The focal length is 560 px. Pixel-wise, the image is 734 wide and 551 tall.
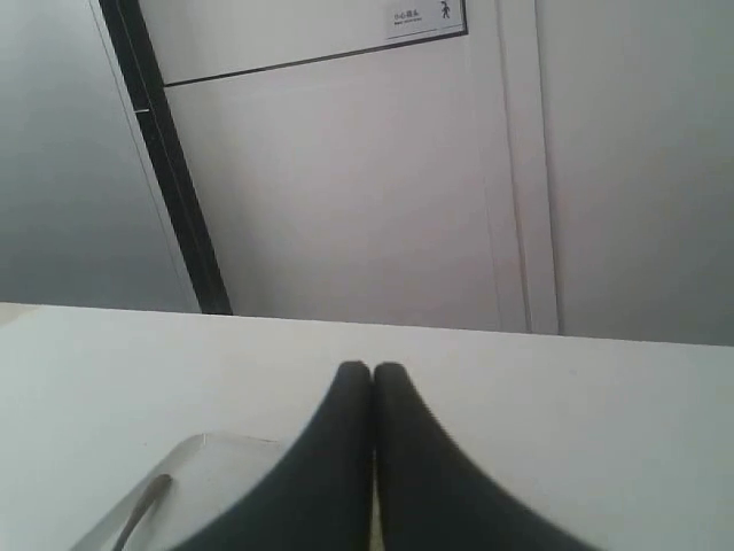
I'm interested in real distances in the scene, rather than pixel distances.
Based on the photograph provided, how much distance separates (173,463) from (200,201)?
0.93m

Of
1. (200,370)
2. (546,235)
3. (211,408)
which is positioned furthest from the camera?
(546,235)

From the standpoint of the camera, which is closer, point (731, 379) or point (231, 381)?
point (731, 379)

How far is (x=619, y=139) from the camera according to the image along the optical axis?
966 millimetres

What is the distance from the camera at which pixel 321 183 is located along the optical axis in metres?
1.27

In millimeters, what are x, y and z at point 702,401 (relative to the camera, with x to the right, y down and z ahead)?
(336, 149, 568)

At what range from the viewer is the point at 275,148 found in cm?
128.6

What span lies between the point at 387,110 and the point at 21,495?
2.817 feet

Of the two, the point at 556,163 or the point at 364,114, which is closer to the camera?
the point at 556,163

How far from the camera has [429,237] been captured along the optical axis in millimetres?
1205

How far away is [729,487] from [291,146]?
1019mm

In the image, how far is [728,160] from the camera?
35.85 inches

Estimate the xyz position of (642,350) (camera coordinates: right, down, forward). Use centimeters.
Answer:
(32.3, 11.6, 66.4)

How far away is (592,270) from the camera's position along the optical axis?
1085 millimetres

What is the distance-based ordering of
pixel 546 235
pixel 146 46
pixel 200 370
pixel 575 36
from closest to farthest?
pixel 200 370 < pixel 575 36 < pixel 546 235 < pixel 146 46

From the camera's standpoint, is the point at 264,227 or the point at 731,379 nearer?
the point at 731,379

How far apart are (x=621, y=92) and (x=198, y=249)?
1.04m

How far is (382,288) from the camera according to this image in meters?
1.31

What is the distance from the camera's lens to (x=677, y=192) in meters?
0.96

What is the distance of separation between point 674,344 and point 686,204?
1.318 ft

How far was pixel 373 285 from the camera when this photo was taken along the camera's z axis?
1.32m

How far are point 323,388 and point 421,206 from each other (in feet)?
1.85

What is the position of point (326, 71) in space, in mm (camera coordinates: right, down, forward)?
(-80, -367, 1157)
